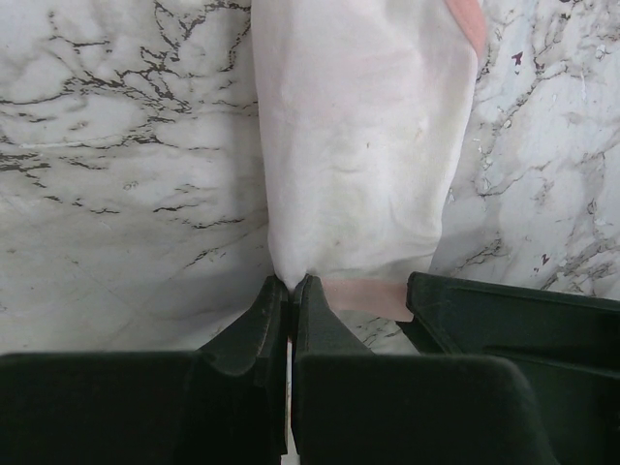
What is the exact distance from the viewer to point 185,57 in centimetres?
10.7

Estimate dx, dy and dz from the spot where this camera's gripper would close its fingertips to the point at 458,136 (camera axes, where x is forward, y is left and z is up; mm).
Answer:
(12, -69, 62)

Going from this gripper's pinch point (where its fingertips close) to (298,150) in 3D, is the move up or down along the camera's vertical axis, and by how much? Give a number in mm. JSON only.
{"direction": "up", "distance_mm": 48}

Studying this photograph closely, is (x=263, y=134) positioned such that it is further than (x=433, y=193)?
No

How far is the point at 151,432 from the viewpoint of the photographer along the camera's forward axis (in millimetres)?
30

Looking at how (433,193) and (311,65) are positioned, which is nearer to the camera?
(311,65)

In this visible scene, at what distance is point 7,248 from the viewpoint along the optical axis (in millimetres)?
105

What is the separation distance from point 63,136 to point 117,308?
0.057 m

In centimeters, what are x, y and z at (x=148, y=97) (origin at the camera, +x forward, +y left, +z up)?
(10.7, 4.7, 4.0)

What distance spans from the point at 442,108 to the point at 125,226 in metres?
0.127

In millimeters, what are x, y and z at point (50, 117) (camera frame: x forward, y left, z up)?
(98, 69, 31)

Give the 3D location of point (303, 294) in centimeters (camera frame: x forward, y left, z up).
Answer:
(11.8, 0.3, -1.8)

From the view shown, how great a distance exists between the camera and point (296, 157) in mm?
130

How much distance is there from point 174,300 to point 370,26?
116 mm

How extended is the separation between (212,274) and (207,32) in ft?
0.258

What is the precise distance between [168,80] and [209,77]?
0.012 meters

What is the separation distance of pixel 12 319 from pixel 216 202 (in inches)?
2.75

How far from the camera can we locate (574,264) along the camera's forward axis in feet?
0.885

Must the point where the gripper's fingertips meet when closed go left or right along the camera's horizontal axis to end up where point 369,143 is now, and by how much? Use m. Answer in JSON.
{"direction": "right", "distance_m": 0.028}

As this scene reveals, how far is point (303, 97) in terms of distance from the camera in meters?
0.124

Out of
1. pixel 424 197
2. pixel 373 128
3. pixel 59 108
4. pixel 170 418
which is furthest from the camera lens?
pixel 424 197

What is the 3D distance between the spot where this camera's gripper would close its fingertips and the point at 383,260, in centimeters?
4.1

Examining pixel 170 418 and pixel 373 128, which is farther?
pixel 373 128

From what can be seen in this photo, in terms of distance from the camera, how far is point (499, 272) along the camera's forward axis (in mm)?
227

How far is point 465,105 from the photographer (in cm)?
15.6

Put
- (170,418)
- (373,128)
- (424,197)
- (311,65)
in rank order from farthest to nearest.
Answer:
(424,197), (373,128), (311,65), (170,418)

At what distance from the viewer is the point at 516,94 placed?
17.5 centimetres
